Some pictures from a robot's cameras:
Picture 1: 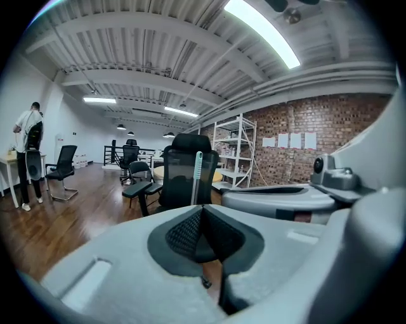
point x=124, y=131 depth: 4.18m
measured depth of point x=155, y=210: 0.68m
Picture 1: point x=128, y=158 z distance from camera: 2.54m
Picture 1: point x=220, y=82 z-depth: 2.18m
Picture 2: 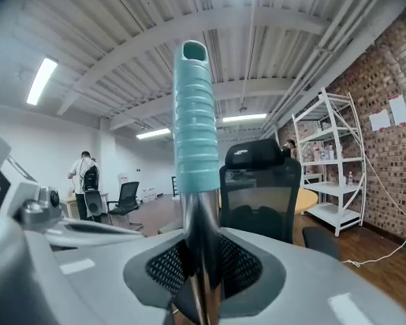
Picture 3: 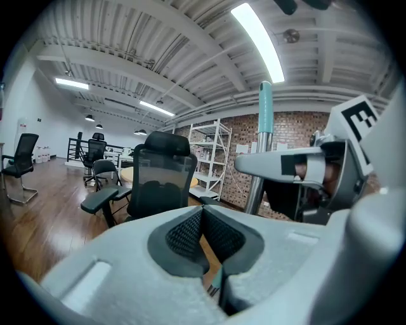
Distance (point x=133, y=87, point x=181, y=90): 1.80m
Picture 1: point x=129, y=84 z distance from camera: 1.74m
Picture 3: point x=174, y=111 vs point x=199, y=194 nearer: point x=199, y=194
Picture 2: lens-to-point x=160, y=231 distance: 0.45m
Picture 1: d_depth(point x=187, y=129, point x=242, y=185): 3.26m
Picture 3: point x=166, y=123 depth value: 5.19m
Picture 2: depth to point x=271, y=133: 4.49m
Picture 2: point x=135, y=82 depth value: 2.13m
